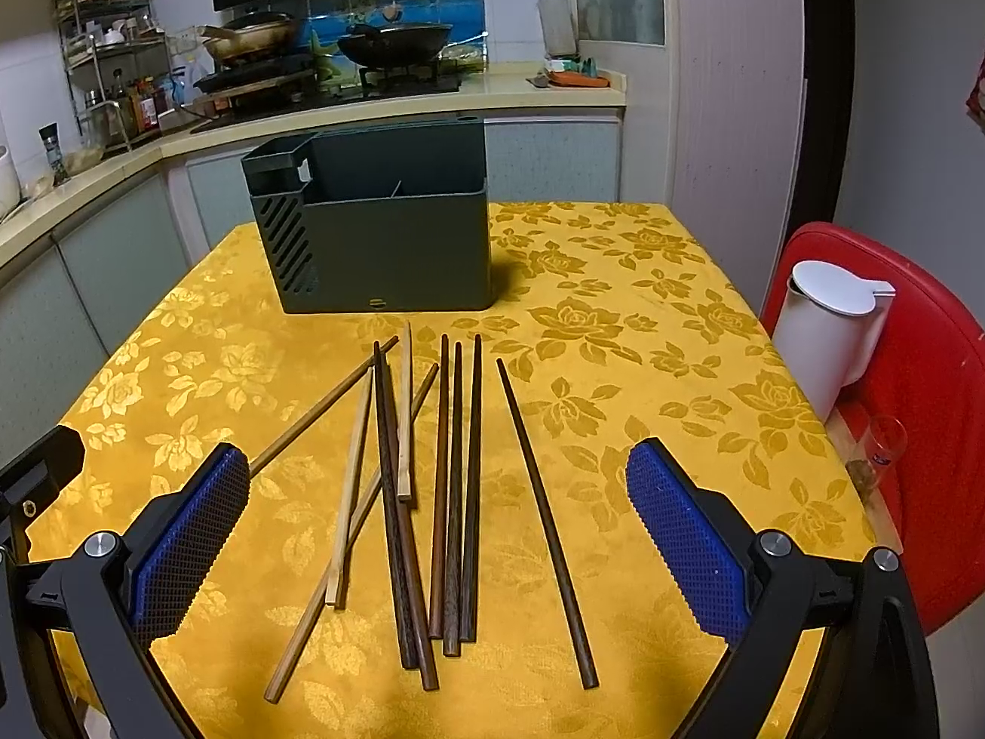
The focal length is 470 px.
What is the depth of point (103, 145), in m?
1.104
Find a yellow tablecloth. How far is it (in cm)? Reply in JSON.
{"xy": [630, 352], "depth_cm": 35.5}
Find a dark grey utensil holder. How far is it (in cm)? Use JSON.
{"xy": [381, 216], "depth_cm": 38.0}
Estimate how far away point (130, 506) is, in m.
0.260
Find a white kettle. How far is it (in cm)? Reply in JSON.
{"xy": [833, 329], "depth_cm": 41.3}
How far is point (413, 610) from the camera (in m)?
0.199
